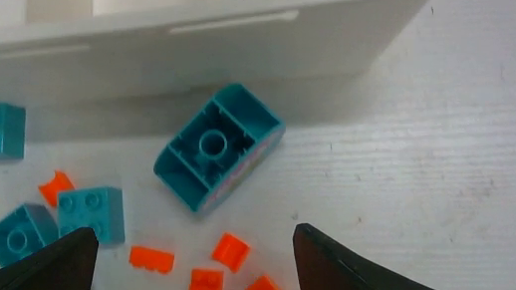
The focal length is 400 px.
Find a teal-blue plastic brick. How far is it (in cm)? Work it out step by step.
Position in the image: (236, 131)
Edge pixels: (175, 193), (261, 103)
Size in pixels = √((261 - 175)² + (193 - 103)²) = 124 px
Actual size ≈ 6.0 cm
Distance from the camera = focal length · actual size / size in pixels = 400 · 6.0 / 124 = 19.4 cm
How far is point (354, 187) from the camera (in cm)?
20.5
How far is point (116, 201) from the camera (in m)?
0.223
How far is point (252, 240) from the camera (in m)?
0.213
